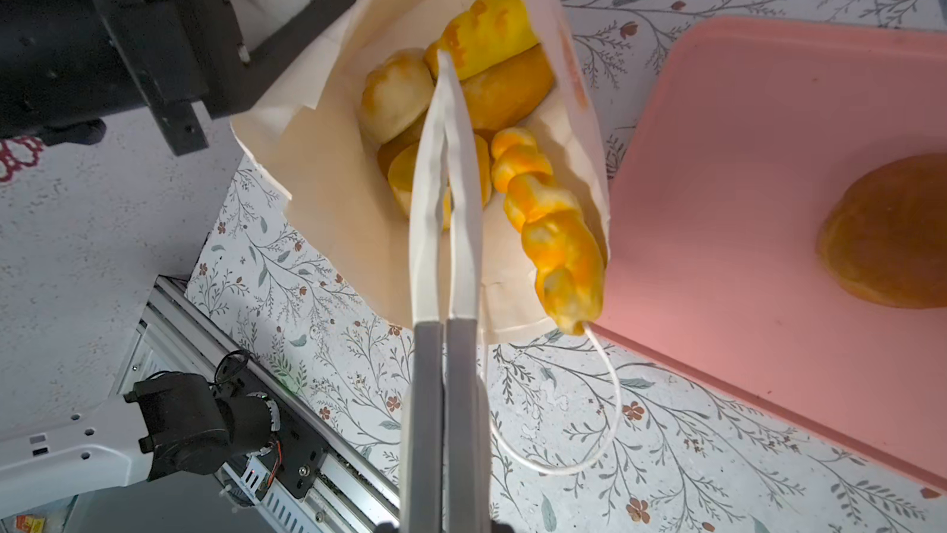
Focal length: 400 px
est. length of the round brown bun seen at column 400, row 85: 52 mm.
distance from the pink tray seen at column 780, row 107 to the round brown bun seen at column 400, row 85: 301 mm.
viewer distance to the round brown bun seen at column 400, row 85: 243 mm.
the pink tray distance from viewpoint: 313 mm.
